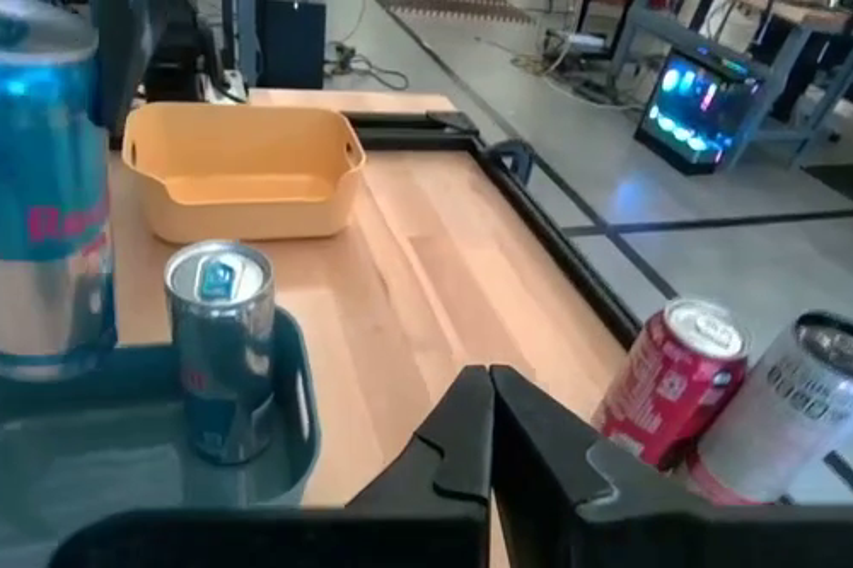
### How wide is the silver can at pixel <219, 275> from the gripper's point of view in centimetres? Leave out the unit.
4.6

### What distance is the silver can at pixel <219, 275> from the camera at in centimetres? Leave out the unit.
27.6

